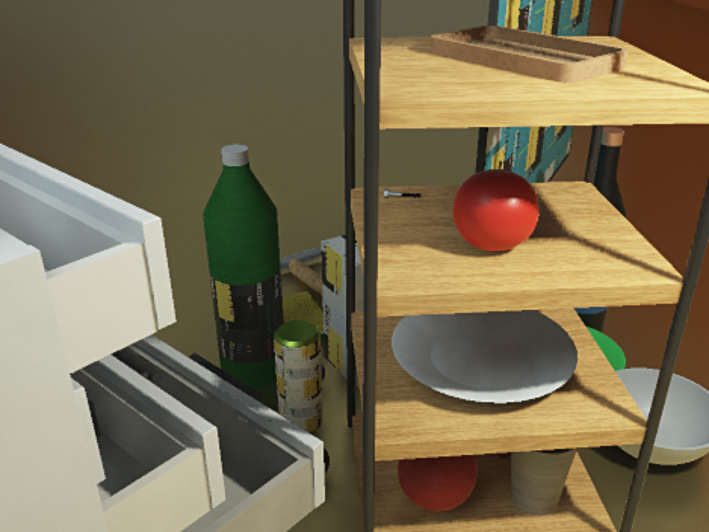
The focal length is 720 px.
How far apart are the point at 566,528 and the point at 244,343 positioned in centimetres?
43.7

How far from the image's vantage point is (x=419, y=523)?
71.4cm

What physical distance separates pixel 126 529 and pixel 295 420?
1.256 ft

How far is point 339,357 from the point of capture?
3.135ft

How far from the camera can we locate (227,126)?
194.6 cm

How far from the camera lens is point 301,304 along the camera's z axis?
106.9 centimetres

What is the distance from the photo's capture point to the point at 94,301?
39.8 centimetres

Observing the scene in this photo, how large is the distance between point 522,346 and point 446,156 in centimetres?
107.1

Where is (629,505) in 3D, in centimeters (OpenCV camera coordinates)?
(25.9, 22.6, 66.1)

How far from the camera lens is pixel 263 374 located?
0.93 metres

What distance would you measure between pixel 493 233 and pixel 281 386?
36.6 centimetres

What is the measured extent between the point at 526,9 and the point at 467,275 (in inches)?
18.56

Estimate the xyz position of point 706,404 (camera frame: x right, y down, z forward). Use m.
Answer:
(0.420, 0.165, 0.835)

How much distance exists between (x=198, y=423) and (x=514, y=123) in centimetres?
30.1

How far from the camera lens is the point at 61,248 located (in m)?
0.47

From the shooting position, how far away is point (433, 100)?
1.546ft

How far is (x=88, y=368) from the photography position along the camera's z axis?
58.6cm

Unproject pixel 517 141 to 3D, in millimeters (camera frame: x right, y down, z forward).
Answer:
(227, -173, 989)
